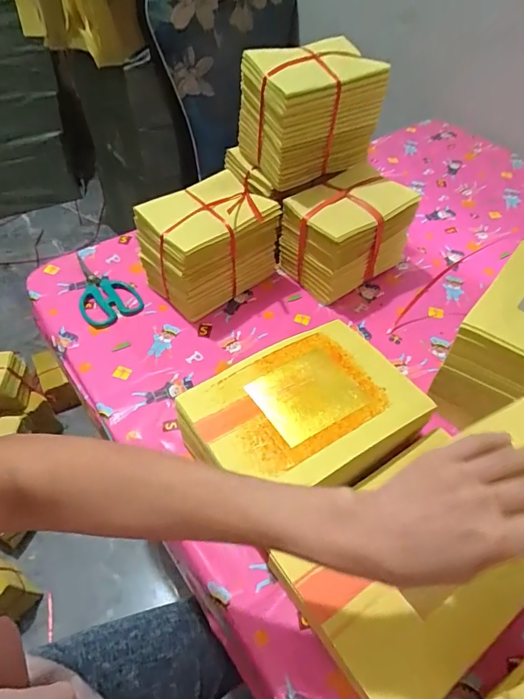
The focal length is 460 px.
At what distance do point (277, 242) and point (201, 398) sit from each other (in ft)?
0.97

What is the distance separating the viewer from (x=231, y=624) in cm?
42.1

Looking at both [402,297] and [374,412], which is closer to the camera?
[374,412]

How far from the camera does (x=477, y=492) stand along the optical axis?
10.72 inches

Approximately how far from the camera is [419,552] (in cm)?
26.8

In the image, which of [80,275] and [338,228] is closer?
[338,228]

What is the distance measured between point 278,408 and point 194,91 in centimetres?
109.7

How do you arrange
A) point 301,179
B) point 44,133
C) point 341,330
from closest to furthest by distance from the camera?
point 341,330 → point 301,179 → point 44,133

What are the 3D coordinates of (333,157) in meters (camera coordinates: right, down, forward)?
(0.102, -0.276, 0.658)

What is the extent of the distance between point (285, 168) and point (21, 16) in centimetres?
166.4

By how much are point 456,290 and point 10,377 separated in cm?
108.4

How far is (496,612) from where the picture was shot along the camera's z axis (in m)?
0.39

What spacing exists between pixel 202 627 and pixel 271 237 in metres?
0.53

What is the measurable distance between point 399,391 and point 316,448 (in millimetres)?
118

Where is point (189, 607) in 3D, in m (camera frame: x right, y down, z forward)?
(-0.097, 0.346, 0.615)

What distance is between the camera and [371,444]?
444 mm

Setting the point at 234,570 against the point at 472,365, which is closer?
the point at 234,570

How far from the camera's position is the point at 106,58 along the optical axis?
1.24 meters

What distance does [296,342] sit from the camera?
0.53 meters

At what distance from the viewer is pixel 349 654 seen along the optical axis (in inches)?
14.10

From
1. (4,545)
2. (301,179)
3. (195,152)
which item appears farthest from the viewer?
(195,152)

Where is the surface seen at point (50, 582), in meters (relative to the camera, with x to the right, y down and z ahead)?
(-0.500, 0.552, 1.086)

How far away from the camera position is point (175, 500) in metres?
0.29
